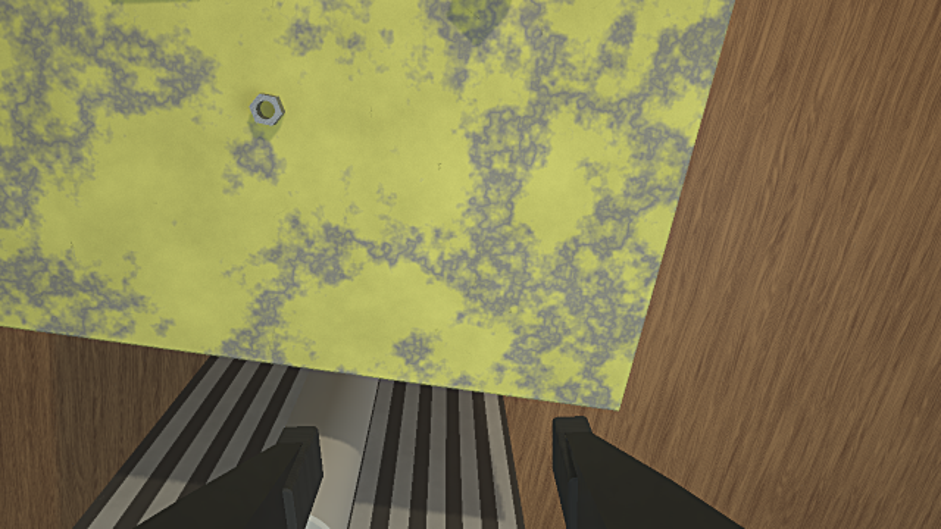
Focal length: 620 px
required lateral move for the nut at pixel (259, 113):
left
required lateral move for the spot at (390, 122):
left
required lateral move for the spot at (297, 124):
left
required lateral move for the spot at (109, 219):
left
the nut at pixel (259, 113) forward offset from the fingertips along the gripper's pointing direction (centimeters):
29.4
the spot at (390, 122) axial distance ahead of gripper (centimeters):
30.2
